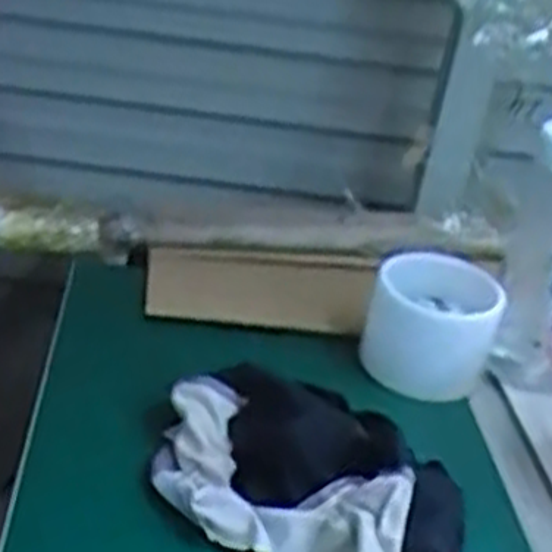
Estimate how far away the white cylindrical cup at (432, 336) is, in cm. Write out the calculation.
Opposite edges: (453, 256), (406, 396)
Real size ≈ 10.5 cm
Apparent size = √((453 - 406)² + (396 - 256)²) = 148 px
Focal length ≈ 1050 px
Depth = focal length × real size / apparent size = 1050 × 10.5 / 148 = 74.5 cm
